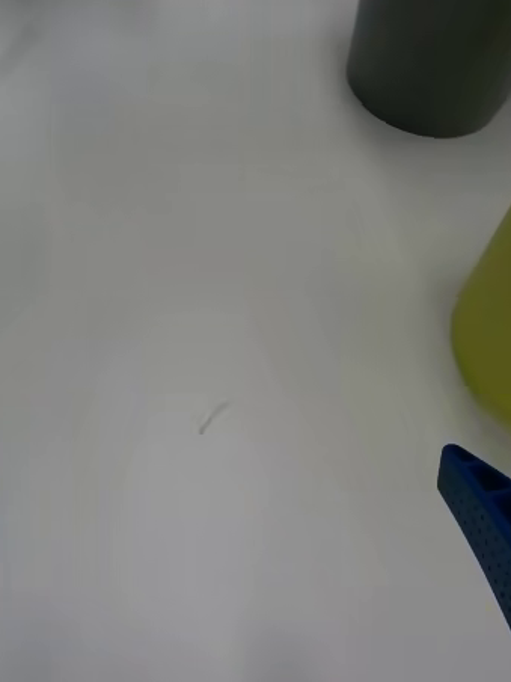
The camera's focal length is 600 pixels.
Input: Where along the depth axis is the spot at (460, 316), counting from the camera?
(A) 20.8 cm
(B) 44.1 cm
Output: (B)
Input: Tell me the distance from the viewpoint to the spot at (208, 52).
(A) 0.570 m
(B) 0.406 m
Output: (A)
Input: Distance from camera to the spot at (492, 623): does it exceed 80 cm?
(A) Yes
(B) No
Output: (B)
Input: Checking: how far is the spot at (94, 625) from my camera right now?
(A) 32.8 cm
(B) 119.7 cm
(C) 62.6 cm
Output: (A)
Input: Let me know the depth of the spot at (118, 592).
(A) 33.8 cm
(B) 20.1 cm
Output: (A)
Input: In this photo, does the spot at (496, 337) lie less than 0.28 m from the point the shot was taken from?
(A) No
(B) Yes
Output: (A)
